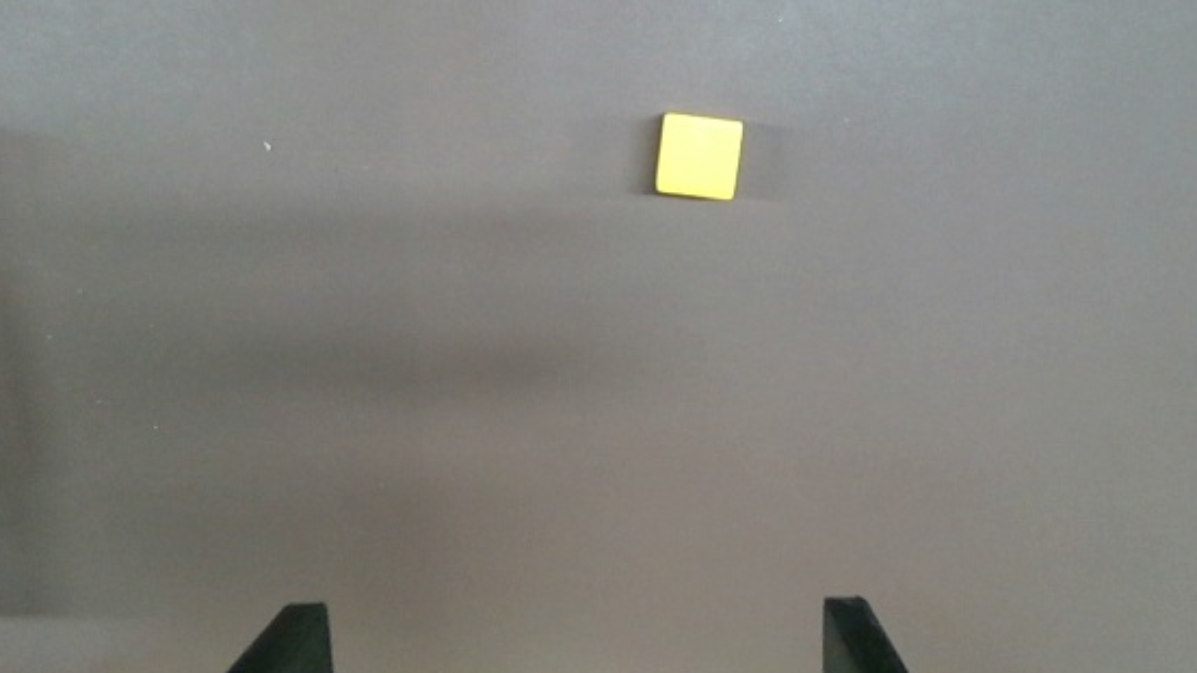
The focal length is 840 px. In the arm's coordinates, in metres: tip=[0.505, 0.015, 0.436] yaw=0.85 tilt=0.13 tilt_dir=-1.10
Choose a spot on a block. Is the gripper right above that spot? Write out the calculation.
Block: at (698, 156)
Where the gripper would land: (641, 245)
Error right in the picture ≈ 0.037 m
Error up in the picture ≈ 0.063 m
Picture right, in the arm's axes = (cos(yaw), sin(yaw)) = (cos(0.85), sin(0.85)) = (0.660, 0.751)
Picture up, in the arm's axes = (-sin(yaw), cos(yaw)) = (-0.751, 0.660)
Move = error right × picture right + error up × picture up = 0.037 × (0.660, 0.751) + 0.063 × (-0.751, 0.660) = (-0.023, 0.069) m
Goal = tip + move = (0.505, 0.015) + (-0.023, 0.069) = (0.482, 0.084) m
Length of the move = √((-0.023)² + 0.069²) = 0.073 m
Lined up (within 0.02 m)? 0.073 ≥ 0.02, so no
